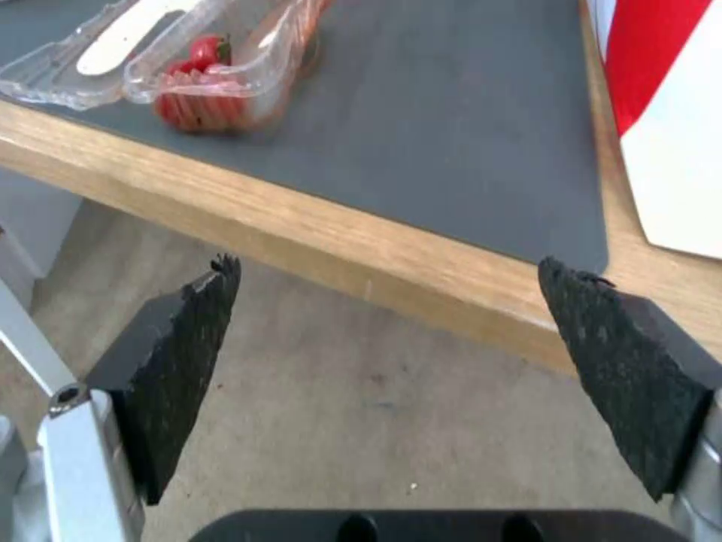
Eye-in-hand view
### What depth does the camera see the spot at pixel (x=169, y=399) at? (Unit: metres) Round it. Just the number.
0.08

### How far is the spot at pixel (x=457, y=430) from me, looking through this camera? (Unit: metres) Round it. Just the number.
0.93

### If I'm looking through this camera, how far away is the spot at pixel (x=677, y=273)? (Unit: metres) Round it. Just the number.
0.18

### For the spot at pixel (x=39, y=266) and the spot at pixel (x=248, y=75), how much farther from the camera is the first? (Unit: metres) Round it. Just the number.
0.88

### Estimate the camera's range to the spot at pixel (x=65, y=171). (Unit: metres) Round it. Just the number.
0.22

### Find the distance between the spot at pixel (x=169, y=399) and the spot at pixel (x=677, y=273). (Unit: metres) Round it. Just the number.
0.22

